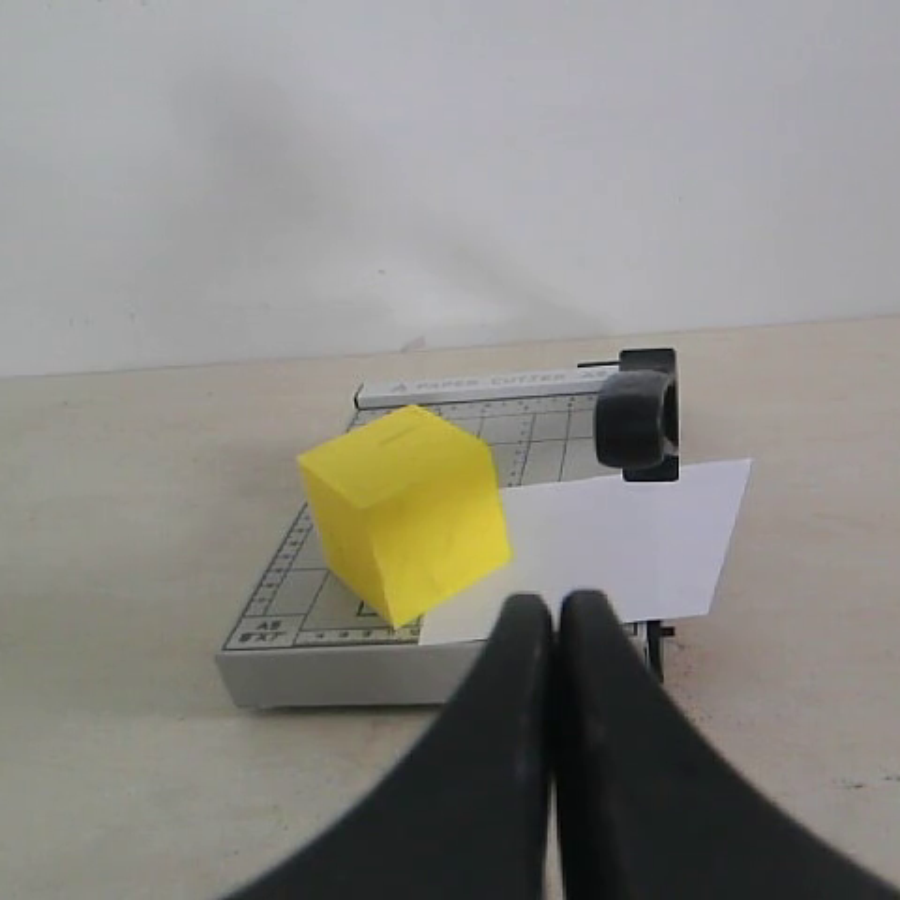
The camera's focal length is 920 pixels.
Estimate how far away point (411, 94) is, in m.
0.623
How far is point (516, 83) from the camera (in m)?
0.611
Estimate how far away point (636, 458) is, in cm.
23.8
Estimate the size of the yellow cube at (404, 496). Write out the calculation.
Physical size ≈ 8.3 cm
Opposite edges: (369, 423), (451, 594)
Size in pixels = √((451 - 369)² + (594 - 423)²) = 190 px
